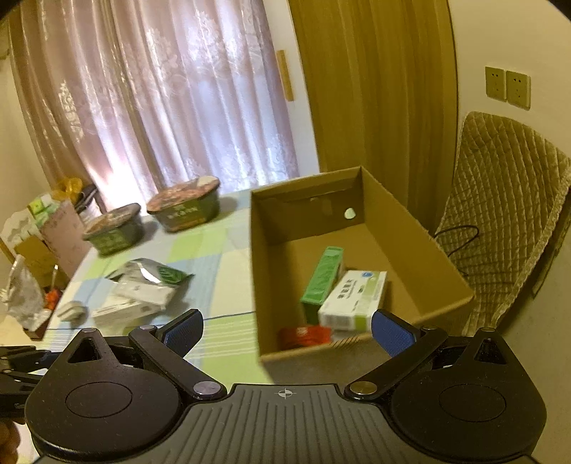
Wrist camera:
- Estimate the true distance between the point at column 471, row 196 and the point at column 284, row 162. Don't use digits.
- one hundred sixteen centimetres
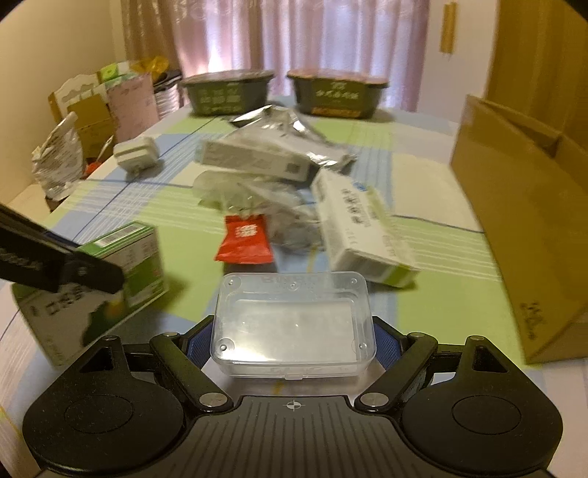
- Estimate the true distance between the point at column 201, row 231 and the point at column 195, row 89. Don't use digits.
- thirty-nine centimetres
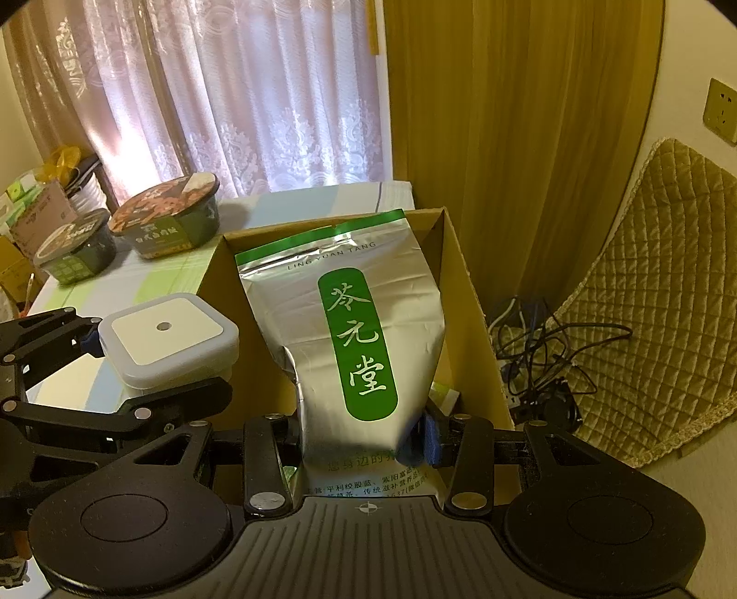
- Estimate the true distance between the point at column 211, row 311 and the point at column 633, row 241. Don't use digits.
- sixty-four centimetres
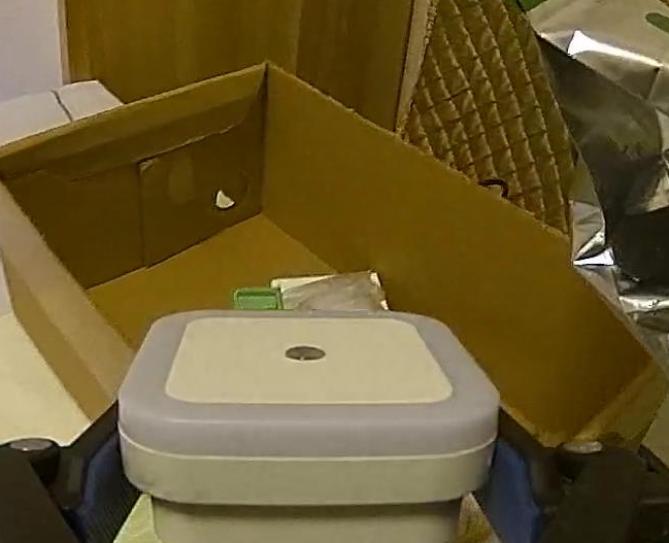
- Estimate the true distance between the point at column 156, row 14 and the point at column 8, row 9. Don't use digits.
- twenty-two centimetres
